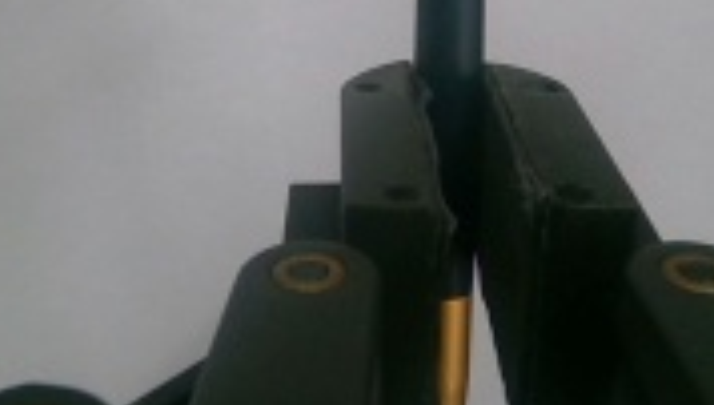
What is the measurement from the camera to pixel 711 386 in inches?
2.34

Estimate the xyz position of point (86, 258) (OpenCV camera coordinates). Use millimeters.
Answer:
(-49, 10, 160)

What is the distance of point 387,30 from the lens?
0.635 ft

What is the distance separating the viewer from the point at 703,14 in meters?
0.24

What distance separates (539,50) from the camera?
212 millimetres

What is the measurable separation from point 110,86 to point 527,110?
10.4 cm

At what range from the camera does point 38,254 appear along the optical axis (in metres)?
0.16

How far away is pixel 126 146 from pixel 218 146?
0.02 m

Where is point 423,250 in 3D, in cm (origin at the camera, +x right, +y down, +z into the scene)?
(0.5, 0.4, 7.2)

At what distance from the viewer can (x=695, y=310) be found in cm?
6.7

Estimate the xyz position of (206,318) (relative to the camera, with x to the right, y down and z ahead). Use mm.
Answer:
(-29, 22, 168)

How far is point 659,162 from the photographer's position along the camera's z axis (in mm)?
223

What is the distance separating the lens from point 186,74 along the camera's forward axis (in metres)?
0.17

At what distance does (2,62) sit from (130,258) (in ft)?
0.14

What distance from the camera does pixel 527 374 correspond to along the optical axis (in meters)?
0.08

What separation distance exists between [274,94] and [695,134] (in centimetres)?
11.8

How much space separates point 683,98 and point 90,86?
0.15m

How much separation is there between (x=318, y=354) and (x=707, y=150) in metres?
0.20
